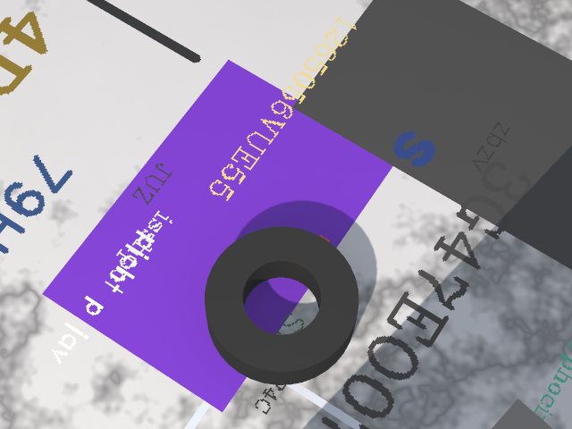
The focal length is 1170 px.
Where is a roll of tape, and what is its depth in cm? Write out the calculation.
Location: (299, 265)
Edges: (281, 227), (281, 384)
Size in pixels = 384 - 227 = 157 px
True size ≈ 6.5 cm
Distance = focal length · true size / size in pixels = 1170 · 6.5 / 157 = 48.4 cm
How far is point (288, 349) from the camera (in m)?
0.466
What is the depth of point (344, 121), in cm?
53.1
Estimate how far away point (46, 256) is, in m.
0.501
